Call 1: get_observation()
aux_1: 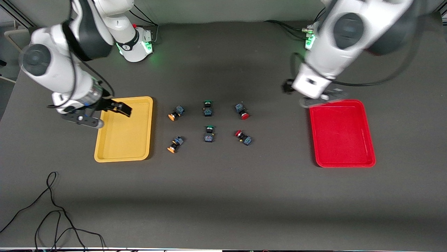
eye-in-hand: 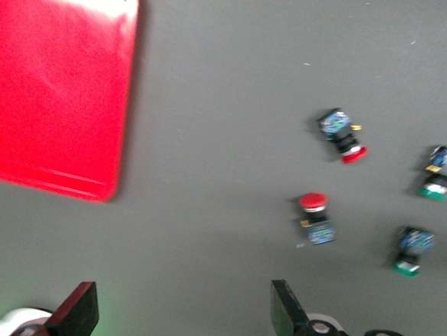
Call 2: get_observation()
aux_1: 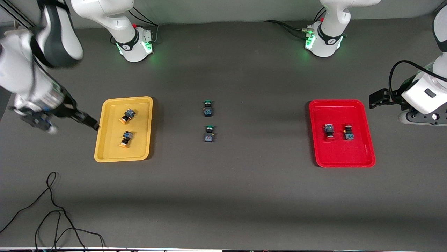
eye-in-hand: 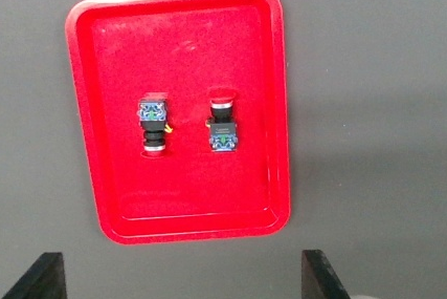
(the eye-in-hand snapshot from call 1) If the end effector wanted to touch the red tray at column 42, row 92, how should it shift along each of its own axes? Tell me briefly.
Should be 24.5 cm to the left, 18.4 cm up and 31.5 cm forward.
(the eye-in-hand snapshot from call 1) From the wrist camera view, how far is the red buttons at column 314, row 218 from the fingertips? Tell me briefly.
roughly 35.4 cm
